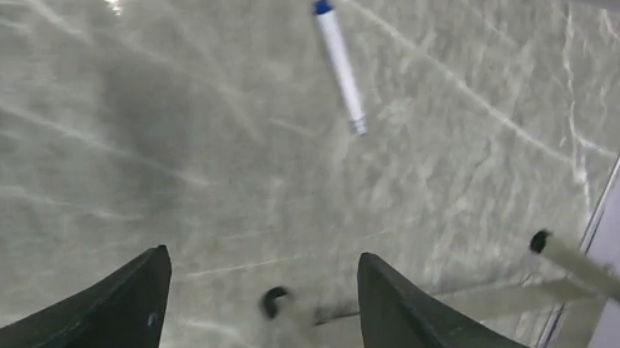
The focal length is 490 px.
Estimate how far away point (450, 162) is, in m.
0.355
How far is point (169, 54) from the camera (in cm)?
24.0
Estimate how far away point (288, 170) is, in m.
0.299
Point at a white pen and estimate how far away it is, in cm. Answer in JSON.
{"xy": [323, 9], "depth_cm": 26.0}
